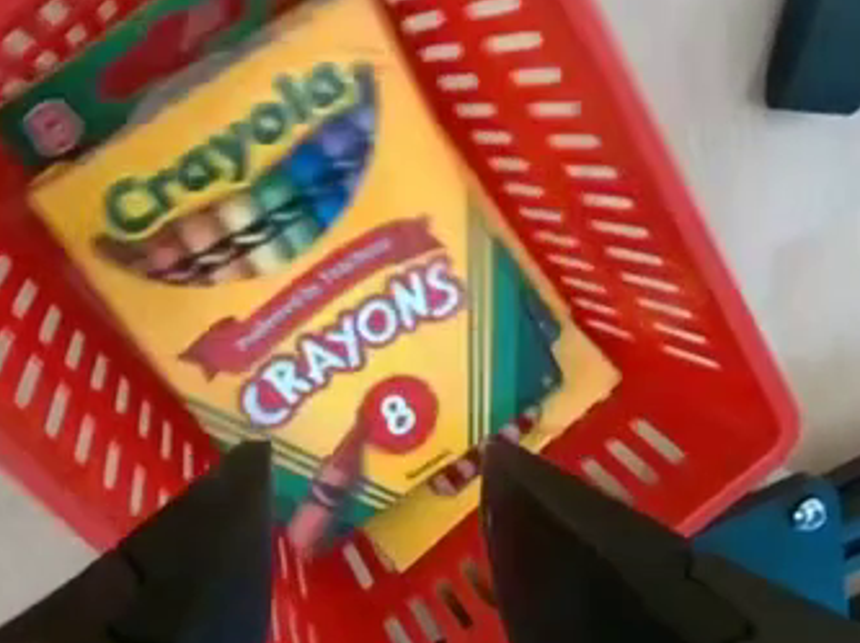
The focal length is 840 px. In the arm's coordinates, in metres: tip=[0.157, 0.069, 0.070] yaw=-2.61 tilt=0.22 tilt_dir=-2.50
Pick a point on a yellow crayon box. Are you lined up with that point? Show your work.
Yellow crayon box: pixel (311, 264)
Going straight down, the gripper lands at: (293, 326)
Gap right in the picture ≈ 0.003 m
Gap up in the picture ≈ 0.012 m
Picture right, in the arm's axes = (cos(yaw), sin(yaw)) = (cos(-2.61), sin(-2.61)) = (-0.862, -0.507)
Picture up, in the arm's axes = (-sin(yaw), cos(yaw)) = (0.507, -0.862)
Move = gap right * picture right + gap up * picture up = 0.003 * (-0.862, -0.507) + 0.012 * (0.507, -0.862) = (0.003, -0.012) m
Goal = tip + move = (0.157, 0.069) + (0.003, -0.012) = (0.160, 0.057) m
Distance to move = sqrt(0.003^2 + (-0.012)^2) = 0.012 m
Lined up (within 0.02 m)? 0.012 < 0.02, so yes
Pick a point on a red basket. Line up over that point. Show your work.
Red basket: pixel (34, 391)
Going straight down, the gripper lands at: (293, 326)
Gap right in the picture ≈ -0.048 m
Gap up in the picture ≈ -0.001 m
Picture right, in the arm's axes = (cos(yaw), sin(yaw)) = (cos(-2.61), sin(-2.61)) = (-0.862, -0.507)
Picture up, in the arm's axes = (-sin(yaw), cos(yaw)) = (0.507, -0.862)
Move = gap right * picture right + gap up * picture up = -0.048 * (-0.862, -0.507) + (-0.001) * (0.507, -0.862) = (0.041, 0.025) m
Goal = tip + move = (0.157, 0.069) + (0.041, 0.025) = (0.198, 0.094) m
Distance to move = sqrt(0.041^2 + 0.025^2) = 0.048 m
Lined up before the move (within 0.02 m)? 0.048 >= 0.02, so no
